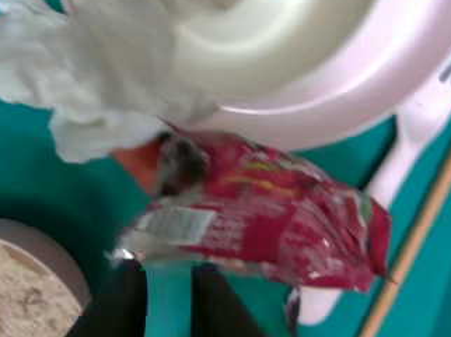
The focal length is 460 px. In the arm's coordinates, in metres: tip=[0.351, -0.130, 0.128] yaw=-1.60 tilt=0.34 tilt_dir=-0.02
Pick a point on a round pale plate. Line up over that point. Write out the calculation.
Round pale plate: at (366, 70)
Spot straight below the gripper: (168, 159)
Offset right in the picture ≈ 0.091 m
Offset up in the picture ≈ 0.044 m
Picture right, in the arm's axes = (cos(yaw), sin(yaw)) = (cos(-1.60), sin(-1.60)) = (-0.029, -1.000)
Picture up, in the arm's axes = (-sin(yaw), cos(yaw)) = (1.000, -0.029)
Move = offset right × picture right + offset up × picture up = 0.091 × (-0.029, -1.000) + 0.044 × (1.000, -0.029) = (0.041, -0.092) m
Goal = tip + move = (0.351, -0.130) + (0.041, -0.092) = (0.392, -0.222) m
Distance to move = √(0.041² + (-0.092)²) = 0.101 m
Lined up before the move (within 0.02 m)? 0.101 ≥ 0.02, so no
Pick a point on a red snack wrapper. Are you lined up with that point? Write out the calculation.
Red snack wrapper: at (250, 211)
Spot straight below the gripper: (168, 159)
Offset right in the picture ≈ 0.026 m
Offset up in the picture ≈ 0.001 m
Picture right, in the arm's axes = (cos(yaw), sin(yaw)) = (cos(-1.60), sin(-1.60)) = (-0.029, -1.000)
Picture up, in the arm's axes = (-sin(yaw), cos(yaw)) = (1.000, -0.029)
Move = offset right × picture right + offset up × picture up = 0.026 × (-0.029, -1.000) + 0.001 × (1.000, -0.029) = (0.000, -0.026) m
Goal = tip + move = (0.351, -0.130) + (0.000, -0.026) = (0.351, -0.156) m
Distance to move = √(0.000² + (-0.026)²) = 0.026 m
Lined up (within 0.02 m)? 0.026 ≥ 0.02, so no
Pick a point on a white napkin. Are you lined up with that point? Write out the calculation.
White napkin: at (81, 65)
Spot straight below the gripper: (168, 159)
Offset right in the picture ≈ -0.027 m
Offset up in the picture ≈ 0.045 m
Picture right, in the arm's axes = (cos(yaw), sin(yaw)) = (cos(-1.60), sin(-1.60)) = (-0.029, -1.000)
Picture up, in the arm's axes = (-sin(yaw), cos(yaw)) = (1.000, -0.029)
Move = offset right × picture right + offset up × picture up = -0.027 × (-0.029, -1.000) + 0.045 × (1.000, -0.029) = (0.046, 0.026) m
Goal = tip + move = (0.351, -0.130) + (0.046, 0.026) = (0.397, -0.104) m
Distance to move = √(0.046² + 0.026²) = 0.053 m
Lined up (within 0.02 m)? 0.053 ≥ 0.02, so no
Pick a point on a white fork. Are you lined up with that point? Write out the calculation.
White fork: at (425, 112)
Spot straight below the gripper: (168, 159)
Offset right in the picture ≈ 0.120 m
Offset up in the picture ≈ 0.025 m
Picture right, in the arm's axes = (cos(yaw), sin(yaw)) = (cos(-1.60), sin(-1.60)) = (-0.029, -1.000)
Picture up, in the arm's axes = (-sin(yaw), cos(yaw)) = (1.000, -0.029)
Move = offset right × picture right + offset up × picture up = 0.120 × (-0.029, -1.000) + 0.025 × (1.000, -0.029) = (0.022, -0.121) m
Goal = tip + move = (0.351, -0.130) + (0.022, -0.121) = (0.373, -0.251) m
Distance to move = √(0.022² + (-0.121)²) = 0.123 m
Lined up (within 0.02 m)? 0.123 ≥ 0.02, so no
